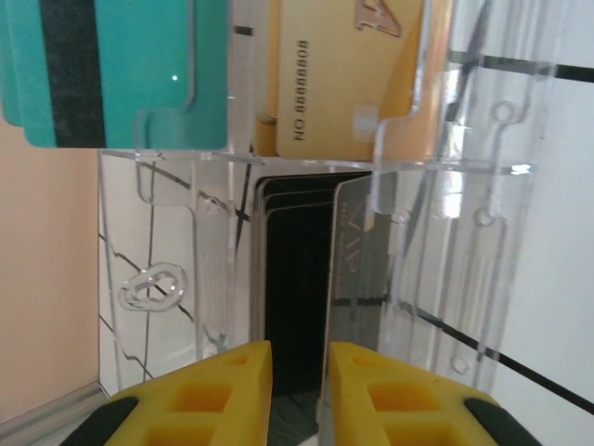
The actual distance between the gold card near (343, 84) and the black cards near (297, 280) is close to 5.6 cm.
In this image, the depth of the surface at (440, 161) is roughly 13.9 cm.
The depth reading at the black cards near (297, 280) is 10.7 cm.
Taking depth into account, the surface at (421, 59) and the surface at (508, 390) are 12.4 cm apart.
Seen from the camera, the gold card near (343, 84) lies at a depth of 9.7 cm.
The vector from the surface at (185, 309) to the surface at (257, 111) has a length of 22.5 cm.
